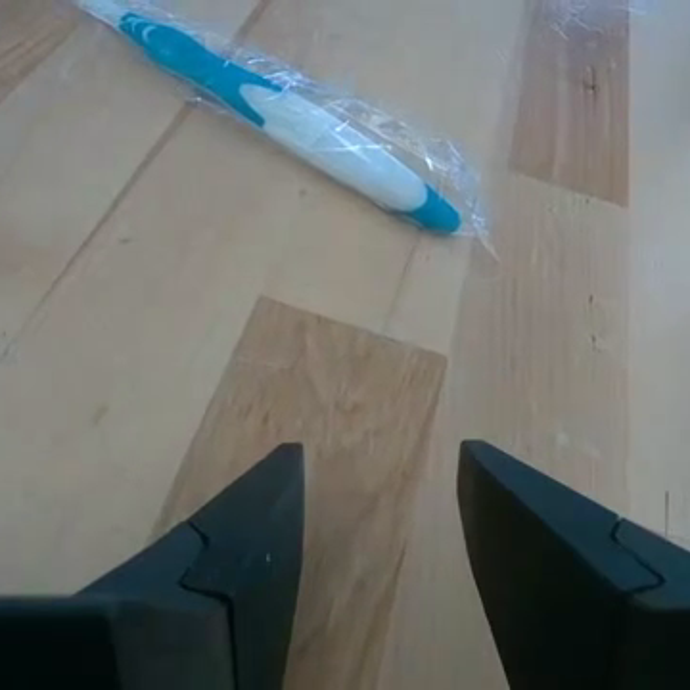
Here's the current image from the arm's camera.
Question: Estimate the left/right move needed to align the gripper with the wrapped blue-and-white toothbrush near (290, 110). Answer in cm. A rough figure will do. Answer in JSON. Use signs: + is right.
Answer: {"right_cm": -2}

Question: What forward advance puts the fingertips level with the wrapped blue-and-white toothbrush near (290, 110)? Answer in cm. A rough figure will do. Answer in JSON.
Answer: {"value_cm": 9}

